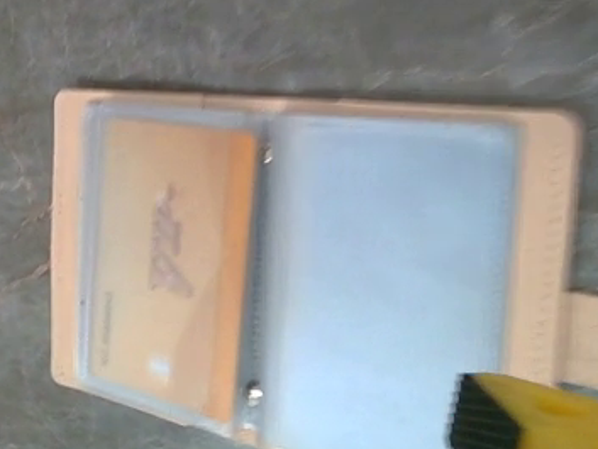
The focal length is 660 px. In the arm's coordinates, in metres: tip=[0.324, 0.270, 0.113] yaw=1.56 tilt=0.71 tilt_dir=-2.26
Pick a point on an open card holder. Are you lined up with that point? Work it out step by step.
Open card holder: pixel (312, 278)
Where the gripper would land if lowered vertically: (412, 283)
Gap right in the picture ≈ -0.027 m
Gap up in the picture ≈ -0.002 m
Picture right, in the arm's axes = (cos(yaw), sin(yaw)) = (cos(1.56), sin(1.56)) = (0.011, 1.000)
Picture up, in the arm's axes = (-sin(yaw), cos(yaw)) = (-1.000, 0.011)
Move = gap right · picture right + gap up · picture up = -0.027 · (0.011, 1.000) + (-0.002) · (-1.000, 0.011) = (0.002, -0.027) m
Goal = tip + move = (0.324, 0.270) + (0.002, -0.027) = (0.326, 0.243) m
Length of the move = √(0.002² + (-0.027)²) = 0.027 m
Lined up (within 0.02 m)? 0.027 ≥ 0.02, so no
